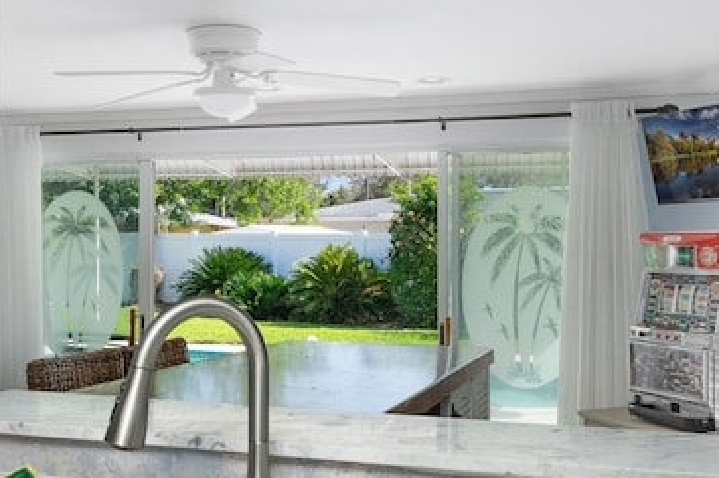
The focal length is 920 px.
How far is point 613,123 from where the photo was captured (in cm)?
555

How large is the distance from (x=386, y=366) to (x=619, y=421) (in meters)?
1.01

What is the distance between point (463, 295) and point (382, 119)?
1.24 metres

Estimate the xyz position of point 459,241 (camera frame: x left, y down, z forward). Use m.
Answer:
(-0.63, 0.02, 5.94)

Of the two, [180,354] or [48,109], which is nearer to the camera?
[180,354]

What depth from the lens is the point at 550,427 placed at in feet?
4.59

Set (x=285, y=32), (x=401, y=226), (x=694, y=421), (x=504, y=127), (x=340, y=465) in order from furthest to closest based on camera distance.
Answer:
(x=401, y=226)
(x=504, y=127)
(x=285, y=32)
(x=694, y=421)
(x=340, y=465)

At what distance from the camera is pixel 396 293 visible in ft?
35.5

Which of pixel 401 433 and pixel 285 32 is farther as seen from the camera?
pixel 285 32

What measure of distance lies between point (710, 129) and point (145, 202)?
3694 mm

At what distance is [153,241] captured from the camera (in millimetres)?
6512

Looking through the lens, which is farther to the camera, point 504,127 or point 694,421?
point 504,127

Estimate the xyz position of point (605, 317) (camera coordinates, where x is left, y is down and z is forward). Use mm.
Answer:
(-1445, 462, 5543)

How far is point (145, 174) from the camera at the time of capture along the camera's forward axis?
6.47m

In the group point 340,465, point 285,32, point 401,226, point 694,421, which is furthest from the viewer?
point 401,226

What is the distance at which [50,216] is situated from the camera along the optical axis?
6752mm

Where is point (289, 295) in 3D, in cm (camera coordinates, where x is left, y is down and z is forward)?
(89, 71, 1160)

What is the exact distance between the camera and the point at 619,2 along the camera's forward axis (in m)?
3.73

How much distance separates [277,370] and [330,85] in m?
1.47

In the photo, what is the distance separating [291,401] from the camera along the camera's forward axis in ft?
8.35

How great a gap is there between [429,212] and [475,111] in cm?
428

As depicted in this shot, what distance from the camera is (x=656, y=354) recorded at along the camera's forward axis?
12.2ft

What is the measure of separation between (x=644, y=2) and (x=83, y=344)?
15.3 feet
